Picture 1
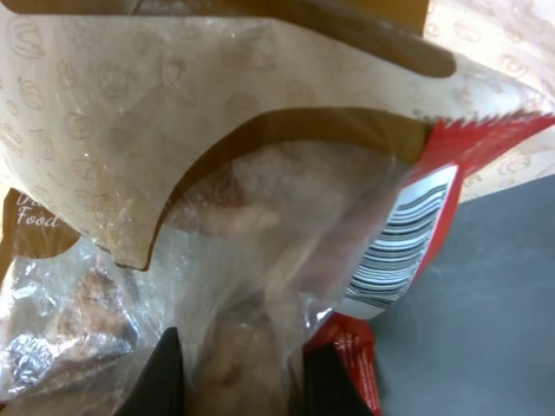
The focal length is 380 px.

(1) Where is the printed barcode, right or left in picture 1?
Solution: right
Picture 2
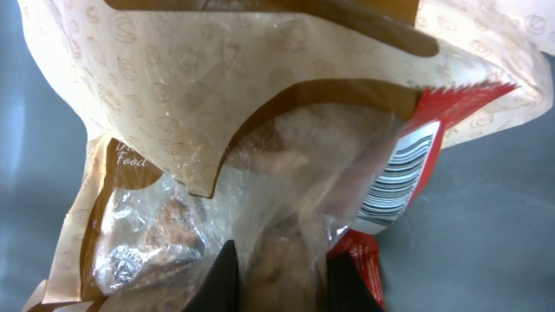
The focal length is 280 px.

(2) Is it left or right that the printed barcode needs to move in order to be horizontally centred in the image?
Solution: left
